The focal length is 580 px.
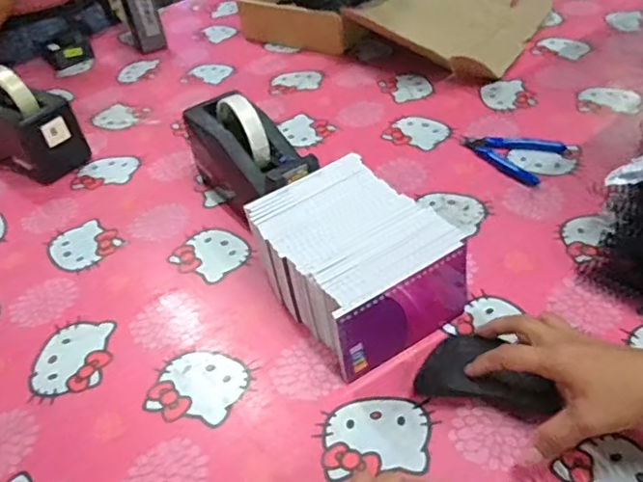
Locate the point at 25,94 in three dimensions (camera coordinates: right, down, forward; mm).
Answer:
(-373, -184, 730)

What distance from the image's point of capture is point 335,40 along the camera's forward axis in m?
0.925

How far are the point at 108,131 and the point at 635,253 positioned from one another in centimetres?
69.9

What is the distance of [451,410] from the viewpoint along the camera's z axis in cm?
46.1

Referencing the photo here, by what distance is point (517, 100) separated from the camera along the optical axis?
2.583 feet

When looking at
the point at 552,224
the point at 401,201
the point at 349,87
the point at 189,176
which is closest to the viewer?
the point at 401,201

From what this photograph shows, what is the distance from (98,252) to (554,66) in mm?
678

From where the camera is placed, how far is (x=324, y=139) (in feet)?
2.529

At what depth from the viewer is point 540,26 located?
3.146 ft

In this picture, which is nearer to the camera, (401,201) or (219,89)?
(401,201)

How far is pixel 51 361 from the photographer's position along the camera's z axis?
536 millimetres

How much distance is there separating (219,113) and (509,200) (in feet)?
1.097

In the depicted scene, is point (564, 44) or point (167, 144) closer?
point (167, 144)

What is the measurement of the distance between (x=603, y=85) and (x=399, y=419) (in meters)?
0.594

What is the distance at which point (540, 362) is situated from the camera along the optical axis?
1.372ft

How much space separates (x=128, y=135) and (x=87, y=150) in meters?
0.073

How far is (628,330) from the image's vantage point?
19.79 inches

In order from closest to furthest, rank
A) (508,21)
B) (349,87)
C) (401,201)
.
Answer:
(401,201)
(349,87)
(508,21)

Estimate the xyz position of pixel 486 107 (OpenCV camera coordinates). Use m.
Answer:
(0.222, -0.181, 0.783)

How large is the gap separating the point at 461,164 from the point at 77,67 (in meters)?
0.698

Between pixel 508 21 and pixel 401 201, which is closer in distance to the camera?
pixel 401 201

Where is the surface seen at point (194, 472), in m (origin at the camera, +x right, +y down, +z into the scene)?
(-0.097, 0.178, 0.444)

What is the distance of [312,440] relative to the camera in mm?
457
